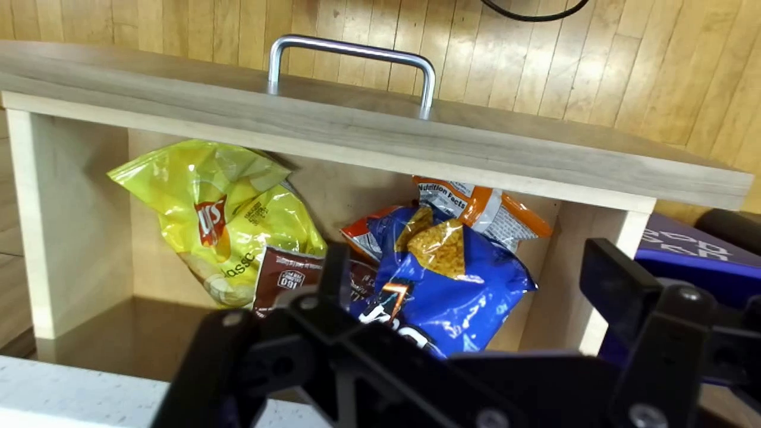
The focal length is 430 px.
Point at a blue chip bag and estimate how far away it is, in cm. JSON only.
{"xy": [453, 281], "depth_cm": 26.6}
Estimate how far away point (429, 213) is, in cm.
29.1
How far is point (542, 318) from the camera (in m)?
0.335
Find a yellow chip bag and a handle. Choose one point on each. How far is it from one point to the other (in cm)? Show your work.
Yellow chip bag: at (210, 185), depth ~ 30.3 cm
Handle: at (292, 40), depth ~ 27.6 cm
Gap in the image plane ~ 11.0 cm
Depth gap = 30.3 - 27.6 = 2.7 cm
Straight-line distance = sqrt(gap in the image plane**2 + depth gap**2) = sqrt(11.0**2 + 2.7**2) = 11.3 cm
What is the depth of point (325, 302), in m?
0.110
